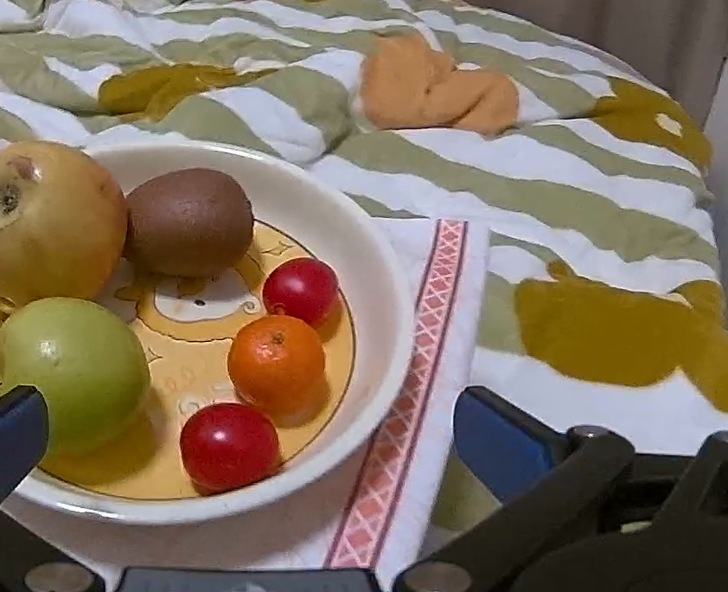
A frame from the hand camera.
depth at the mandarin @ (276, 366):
9.0 inches
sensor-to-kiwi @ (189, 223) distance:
10.3 inches
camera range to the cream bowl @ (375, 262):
10.9 inches
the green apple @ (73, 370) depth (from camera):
7.3 inches
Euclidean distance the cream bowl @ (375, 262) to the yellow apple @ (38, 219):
5.5 inches
